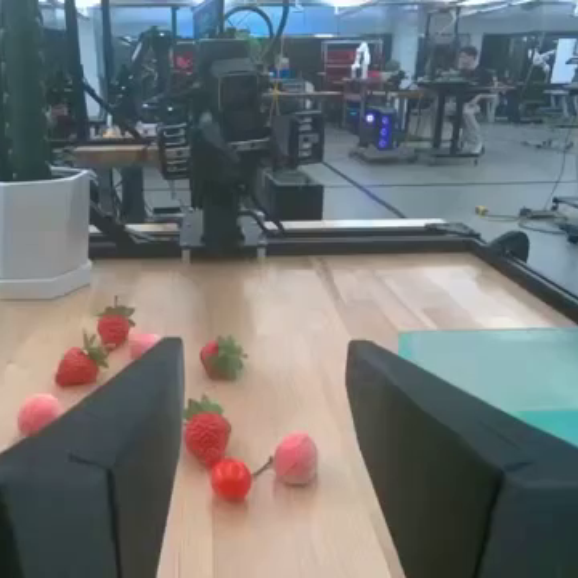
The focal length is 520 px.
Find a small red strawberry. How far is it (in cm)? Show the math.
Location: (223, 355)
Edge pixels: (201, 358), (243, 358)
Span in pixels = 243 − 201 = 42 px
True span ≈ 3.6 cm
Distance from the camera = focal length × true span ÷ span in pixels = 520 × 3.6 ÷ 42 = 44.6 cm
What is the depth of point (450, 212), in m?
3.569
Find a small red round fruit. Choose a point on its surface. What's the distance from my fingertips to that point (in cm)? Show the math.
Where the fingertips would meet: pixel (268, 376), depth ≈ 10.9 cm
Small red round fruit: pixel (230, 472), depth ≈ 31.9 cm
Ahead = object depth − fingertip depth = 31.9 − 10.9 = 21.0 cm
Right of the fingertips ≈ -0.3 cm
Down from the fingertips ≈ 9.5 cm
Straight-line distance = √(ahead² + right² + down²) = √(21.0² + (-0.3)² + 9.5²) = 23.1 cm
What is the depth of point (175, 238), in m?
0.776
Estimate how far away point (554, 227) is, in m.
3.617
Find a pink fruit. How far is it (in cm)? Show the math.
Location: (294, 464)
Edge pixels: (295, 434), (295, 484)
Span in pixels = 484 − 434 = 50 px
True span ≈ 3.1 cm
Distance from the camera = focal length × true span ÷ span in pixels = 520 × 3.1 ÷ 50 = 32.2 cm
